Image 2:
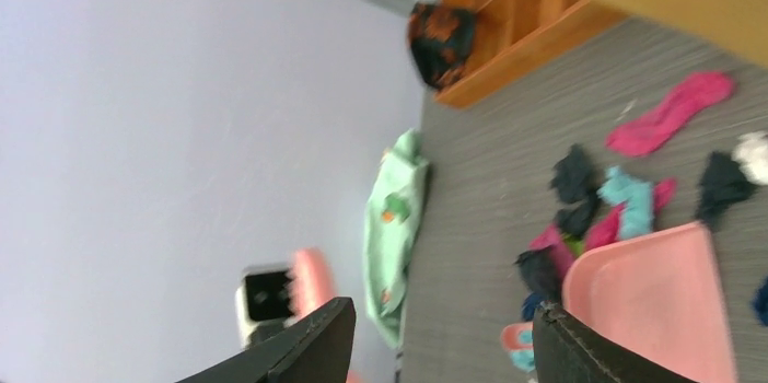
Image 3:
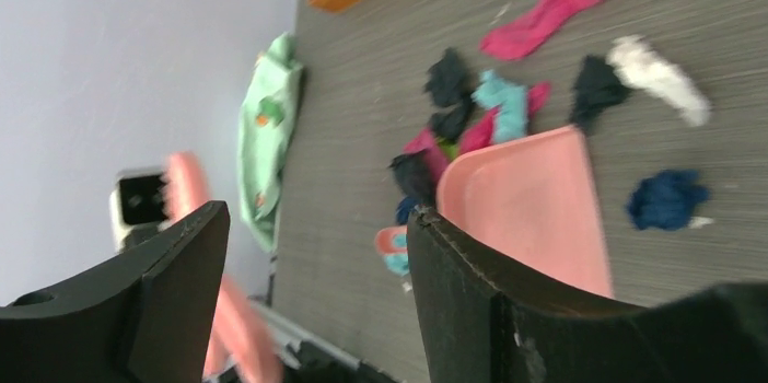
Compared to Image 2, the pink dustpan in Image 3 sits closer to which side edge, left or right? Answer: left
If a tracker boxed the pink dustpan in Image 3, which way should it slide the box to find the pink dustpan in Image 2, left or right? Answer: right
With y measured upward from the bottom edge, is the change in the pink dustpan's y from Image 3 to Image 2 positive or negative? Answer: negative
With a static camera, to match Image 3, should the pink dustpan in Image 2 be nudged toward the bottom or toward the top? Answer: toward the top
